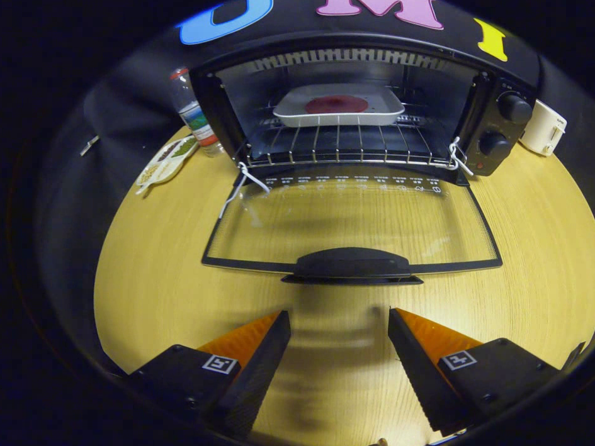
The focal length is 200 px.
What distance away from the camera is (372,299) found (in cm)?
15.7

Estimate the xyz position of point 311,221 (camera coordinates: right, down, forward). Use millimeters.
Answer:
(14, -2, 215)

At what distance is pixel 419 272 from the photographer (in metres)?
0.15

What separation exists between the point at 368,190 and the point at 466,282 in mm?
164

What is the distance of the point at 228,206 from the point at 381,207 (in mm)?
187

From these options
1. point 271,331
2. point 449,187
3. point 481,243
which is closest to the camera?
point 271,331

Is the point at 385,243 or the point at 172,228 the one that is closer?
the point at 385,243

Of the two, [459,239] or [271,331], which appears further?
[459,239]

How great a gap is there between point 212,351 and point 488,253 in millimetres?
268

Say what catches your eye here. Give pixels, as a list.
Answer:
- flat snack packet (165,161)
- plastic bottle (192,113)
- wooden worktop (536,249)
- white toaster (543,128)

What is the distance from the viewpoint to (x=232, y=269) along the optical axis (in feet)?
0.66

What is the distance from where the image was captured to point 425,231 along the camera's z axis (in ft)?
0.59

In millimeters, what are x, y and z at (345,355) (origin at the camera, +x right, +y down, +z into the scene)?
(33, 128, 132)

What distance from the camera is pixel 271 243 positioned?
208 millimetres

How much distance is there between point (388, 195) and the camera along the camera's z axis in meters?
0.22

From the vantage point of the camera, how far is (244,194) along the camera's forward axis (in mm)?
258

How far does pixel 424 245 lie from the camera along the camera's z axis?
173 millimetres

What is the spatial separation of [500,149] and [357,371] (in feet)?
0.97
